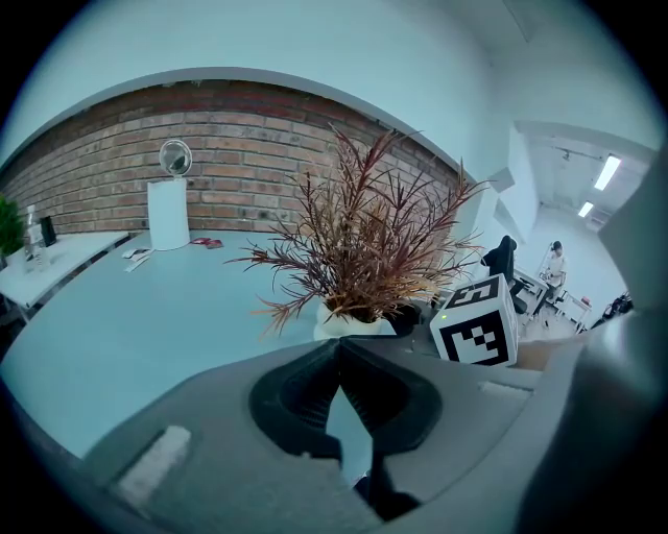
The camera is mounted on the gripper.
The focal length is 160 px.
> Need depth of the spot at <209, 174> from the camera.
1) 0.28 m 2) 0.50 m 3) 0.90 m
2
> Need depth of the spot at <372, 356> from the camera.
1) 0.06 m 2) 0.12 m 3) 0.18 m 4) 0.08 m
4
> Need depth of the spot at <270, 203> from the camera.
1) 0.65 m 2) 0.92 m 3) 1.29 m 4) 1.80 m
1
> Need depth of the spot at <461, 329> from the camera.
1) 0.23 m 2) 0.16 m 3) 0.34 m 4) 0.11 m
4
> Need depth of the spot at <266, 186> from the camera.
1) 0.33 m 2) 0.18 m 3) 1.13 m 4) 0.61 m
4
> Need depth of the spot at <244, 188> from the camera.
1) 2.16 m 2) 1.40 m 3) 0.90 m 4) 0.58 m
4
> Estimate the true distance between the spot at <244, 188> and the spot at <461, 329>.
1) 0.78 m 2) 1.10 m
1
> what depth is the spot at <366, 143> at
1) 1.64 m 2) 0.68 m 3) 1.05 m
2
